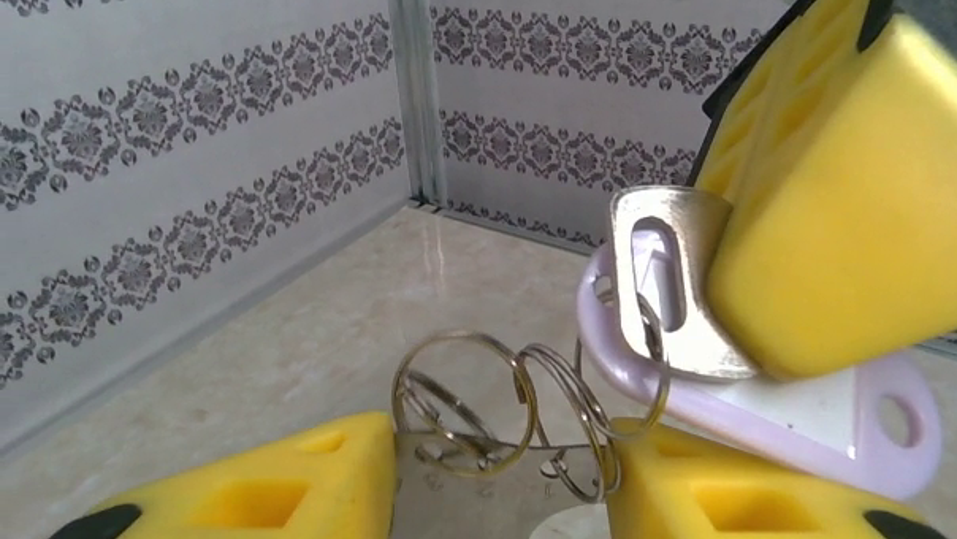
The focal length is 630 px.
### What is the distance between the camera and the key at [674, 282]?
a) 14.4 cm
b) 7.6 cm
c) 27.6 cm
b

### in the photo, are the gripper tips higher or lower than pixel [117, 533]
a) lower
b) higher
b

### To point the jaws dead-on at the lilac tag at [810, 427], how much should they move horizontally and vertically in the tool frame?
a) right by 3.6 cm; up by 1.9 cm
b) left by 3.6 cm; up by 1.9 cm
a

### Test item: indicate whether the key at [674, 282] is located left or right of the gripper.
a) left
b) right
b

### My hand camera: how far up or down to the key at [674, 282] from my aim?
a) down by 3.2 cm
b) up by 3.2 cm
b

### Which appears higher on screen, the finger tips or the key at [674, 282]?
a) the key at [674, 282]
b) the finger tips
a

